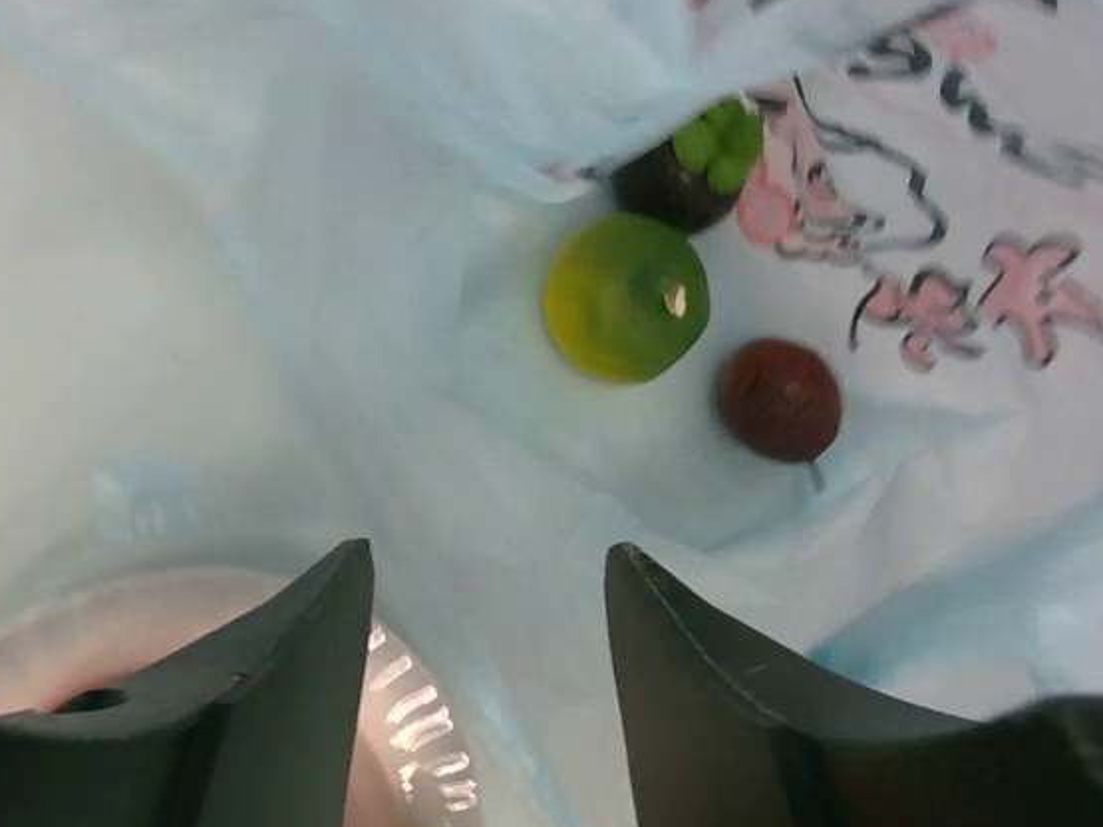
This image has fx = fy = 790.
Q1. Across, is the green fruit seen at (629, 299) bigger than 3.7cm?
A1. yes

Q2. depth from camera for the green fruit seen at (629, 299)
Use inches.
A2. approx. 13.5in

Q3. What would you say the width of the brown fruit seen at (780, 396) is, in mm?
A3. approx. 62mm

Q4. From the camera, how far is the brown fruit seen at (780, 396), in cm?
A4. approx. 38.3cm

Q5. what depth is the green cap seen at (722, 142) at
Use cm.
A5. approx. 36.1cm

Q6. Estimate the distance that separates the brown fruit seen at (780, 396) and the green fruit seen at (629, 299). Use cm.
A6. approx. 9.9cm

